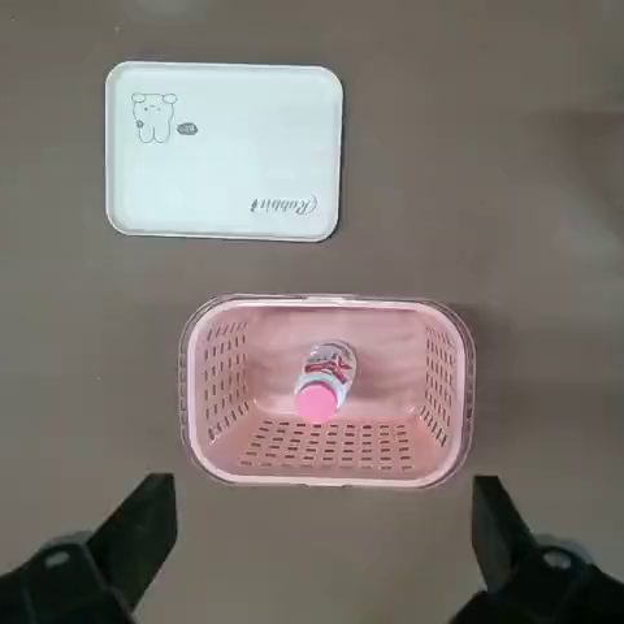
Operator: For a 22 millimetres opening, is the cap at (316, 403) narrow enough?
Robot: No.
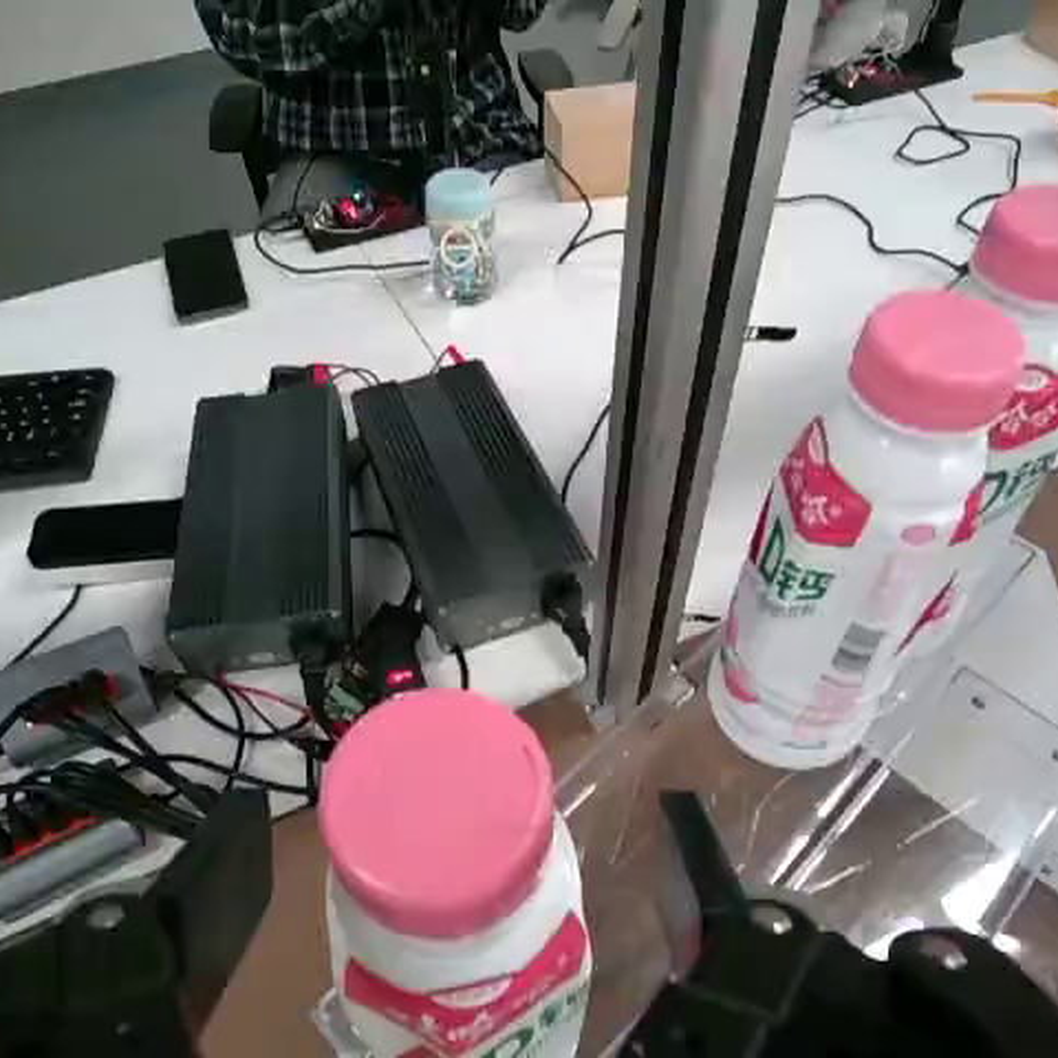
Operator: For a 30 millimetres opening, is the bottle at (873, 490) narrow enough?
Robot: No.
